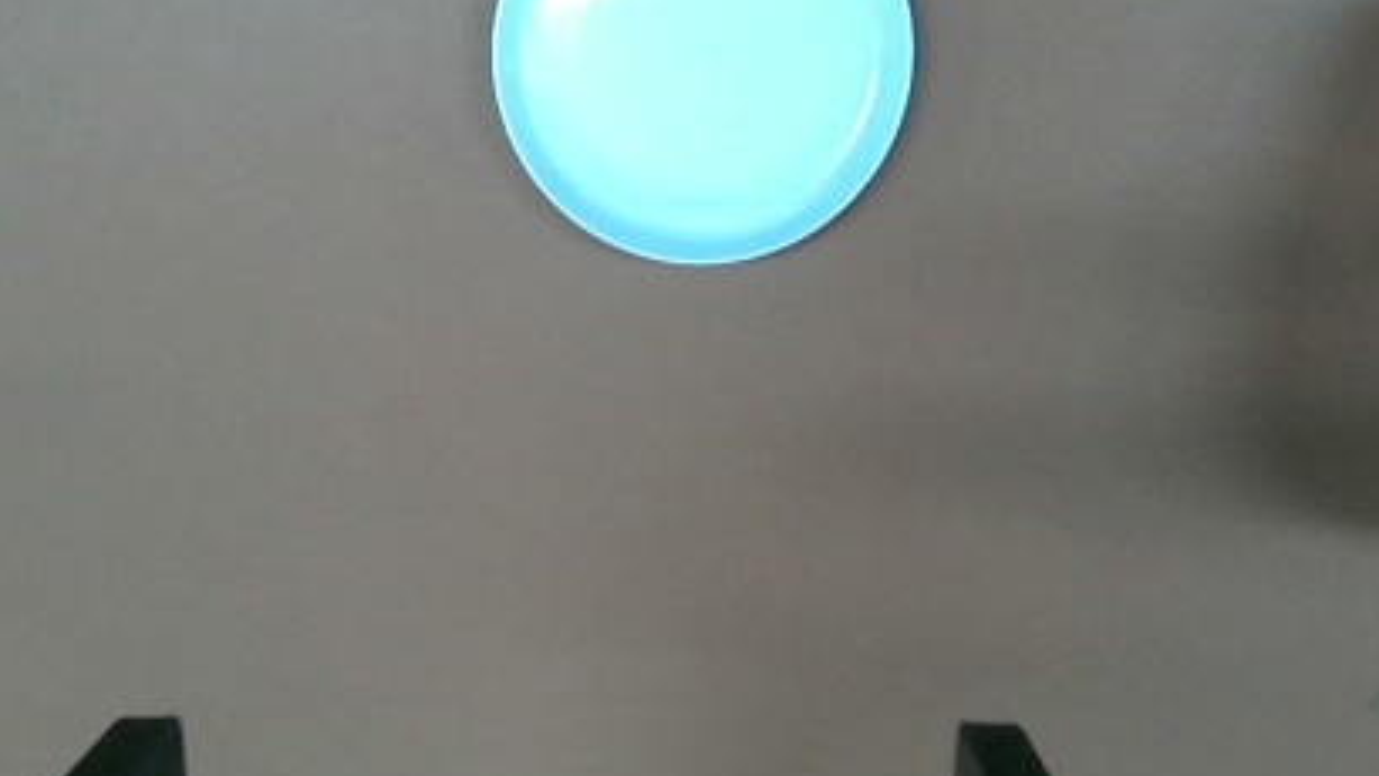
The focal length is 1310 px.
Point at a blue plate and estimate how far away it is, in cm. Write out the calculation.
Location: (702, 8)
Edge pixels: (493, 52), (912, 52)
Apparent size = 912 - 493 = 419 px
True size ~ 18.5 cm
Depth = focal length * true size / apparent size = 1310 * 18.5 / 419 = 57.8 cm
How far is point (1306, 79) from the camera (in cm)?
58.0
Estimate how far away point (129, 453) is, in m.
0.65
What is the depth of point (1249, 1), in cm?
57.6
